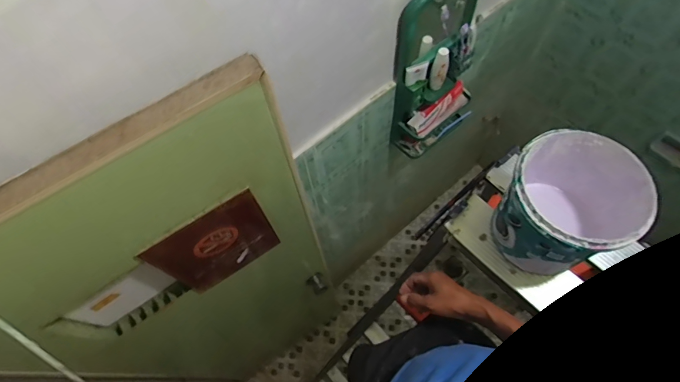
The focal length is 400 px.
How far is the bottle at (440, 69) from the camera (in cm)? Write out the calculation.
Edge pixels: (444, 47), (434, 90)
Actual size ≈ 12.1 cm
Size in the image = √((444 - 434)² + (90 - 47)²) = 44 px
Distance = focal length × actual size / size in the image = 400 × 12.1 / 44 = 110.0 cm
